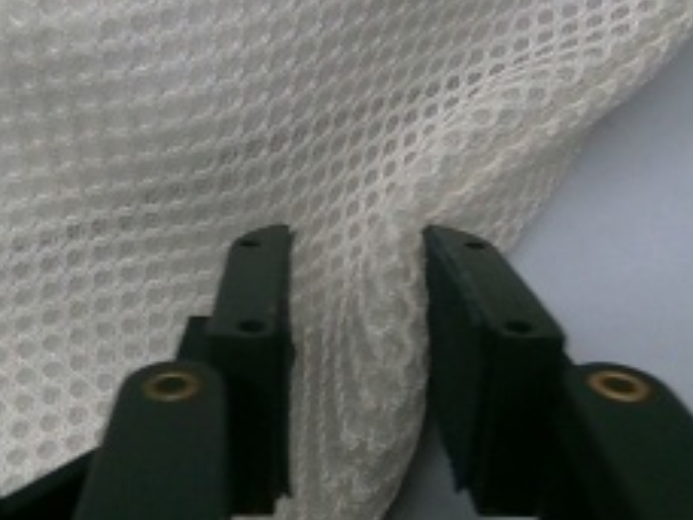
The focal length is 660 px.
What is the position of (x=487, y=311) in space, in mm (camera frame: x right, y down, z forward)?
(16, 6, 79)

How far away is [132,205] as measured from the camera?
0.126m

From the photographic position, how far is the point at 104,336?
0.418ft

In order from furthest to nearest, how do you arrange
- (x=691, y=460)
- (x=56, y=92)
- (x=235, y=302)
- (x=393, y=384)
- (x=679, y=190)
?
(x=679, y=190)
(x=56, y=92)
(x=393, y=384)
(x=235, y=302)
(x=691, y=460)

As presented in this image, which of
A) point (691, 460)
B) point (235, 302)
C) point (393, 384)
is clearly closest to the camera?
point (691, 460)

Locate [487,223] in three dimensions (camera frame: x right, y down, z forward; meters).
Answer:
(0.028, -0.007, 0.136)

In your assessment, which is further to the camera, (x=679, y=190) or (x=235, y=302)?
(x=679, y=190)

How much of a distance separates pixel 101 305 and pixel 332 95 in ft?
0.202

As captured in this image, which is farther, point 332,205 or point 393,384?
point 332,205

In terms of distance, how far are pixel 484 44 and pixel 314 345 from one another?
0.074 m

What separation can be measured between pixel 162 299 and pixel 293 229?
0.099ft

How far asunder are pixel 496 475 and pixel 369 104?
0.081 metres

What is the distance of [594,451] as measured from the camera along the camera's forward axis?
63 mm

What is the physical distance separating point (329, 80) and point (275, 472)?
78 mm

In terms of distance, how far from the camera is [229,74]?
12.2 cm

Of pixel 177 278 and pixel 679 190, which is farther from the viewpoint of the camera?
pixel 679 190

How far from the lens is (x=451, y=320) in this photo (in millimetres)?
89

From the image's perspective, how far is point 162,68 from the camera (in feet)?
0.406

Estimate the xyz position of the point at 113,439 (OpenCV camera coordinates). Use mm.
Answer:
(-23, 17, 63)

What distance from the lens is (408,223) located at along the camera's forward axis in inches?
4.78

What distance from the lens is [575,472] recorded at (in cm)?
6.9

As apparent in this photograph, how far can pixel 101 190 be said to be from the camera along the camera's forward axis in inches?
4.78

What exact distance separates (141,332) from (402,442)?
57 millimetres
